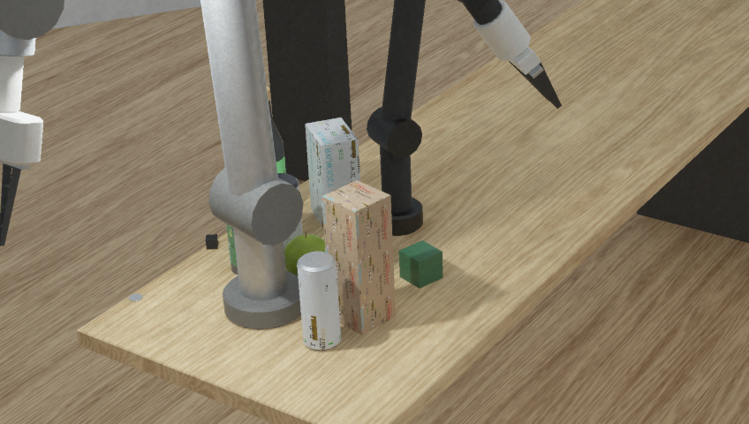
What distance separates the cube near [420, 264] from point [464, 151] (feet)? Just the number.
1.5
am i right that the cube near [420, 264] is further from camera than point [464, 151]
No
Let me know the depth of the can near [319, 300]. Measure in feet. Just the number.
6.3
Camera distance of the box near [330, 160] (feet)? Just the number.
7.3
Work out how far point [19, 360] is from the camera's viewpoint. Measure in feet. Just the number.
10.8
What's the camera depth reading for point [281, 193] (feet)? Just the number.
6.4
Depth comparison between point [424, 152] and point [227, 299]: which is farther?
point [424, 152]
